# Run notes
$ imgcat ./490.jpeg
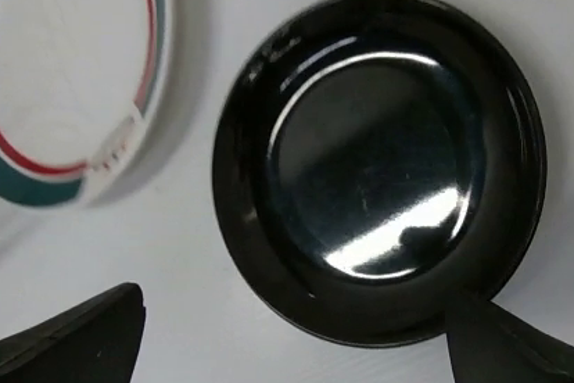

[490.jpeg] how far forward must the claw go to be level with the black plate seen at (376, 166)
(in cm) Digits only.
9.6
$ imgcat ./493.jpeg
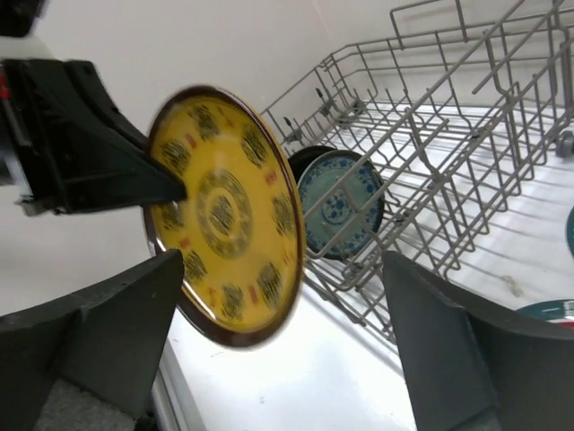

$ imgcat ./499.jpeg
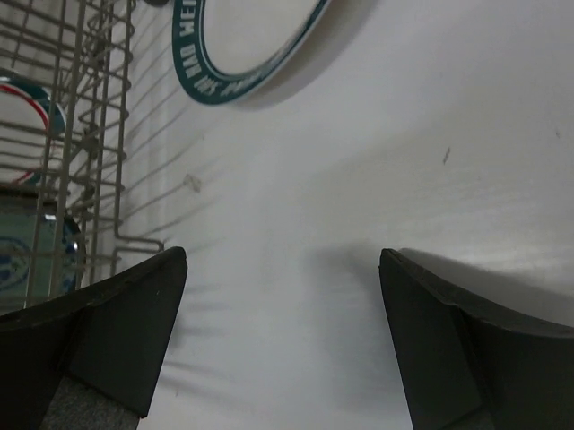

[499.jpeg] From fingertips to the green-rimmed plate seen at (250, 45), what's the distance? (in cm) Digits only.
15.6
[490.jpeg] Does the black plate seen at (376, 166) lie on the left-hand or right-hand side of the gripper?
right
